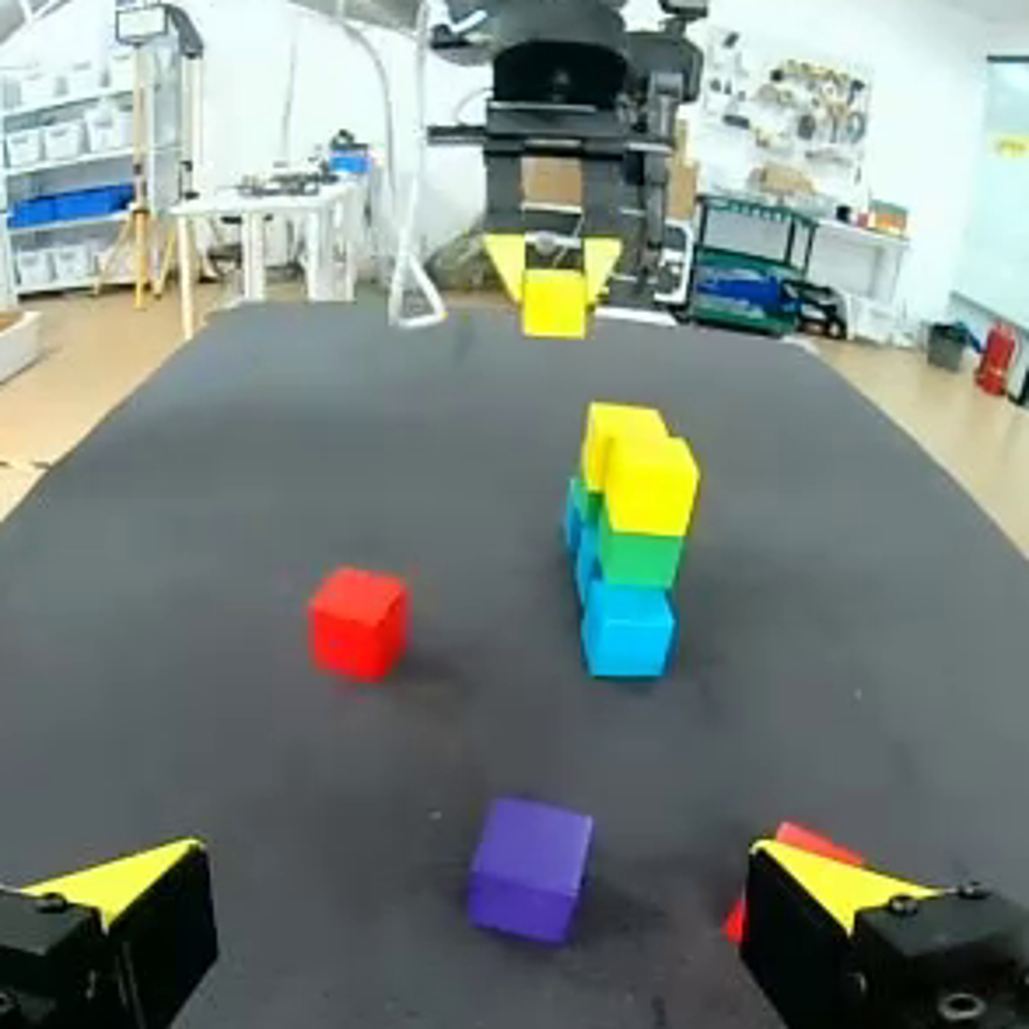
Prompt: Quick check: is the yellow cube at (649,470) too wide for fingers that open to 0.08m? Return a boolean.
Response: false

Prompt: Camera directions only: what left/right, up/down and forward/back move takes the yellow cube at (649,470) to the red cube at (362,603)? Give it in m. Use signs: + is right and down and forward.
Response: -0.11, 0.05, 0.01

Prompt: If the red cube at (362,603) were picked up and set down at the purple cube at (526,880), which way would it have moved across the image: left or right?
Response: right

